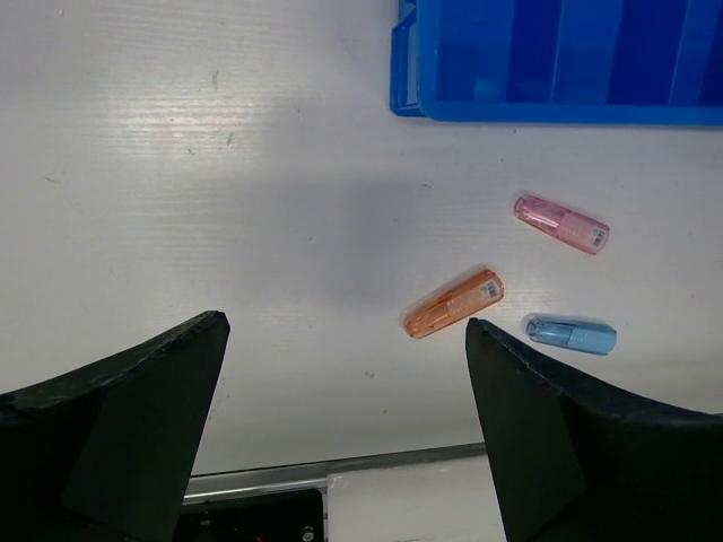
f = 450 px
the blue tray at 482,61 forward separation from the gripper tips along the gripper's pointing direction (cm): 22.8
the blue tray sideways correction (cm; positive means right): 8.9
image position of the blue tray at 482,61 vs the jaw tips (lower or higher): higher
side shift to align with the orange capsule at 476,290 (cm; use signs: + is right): 9.6
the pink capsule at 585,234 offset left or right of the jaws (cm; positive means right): 18.5
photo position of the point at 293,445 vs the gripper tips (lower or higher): lower
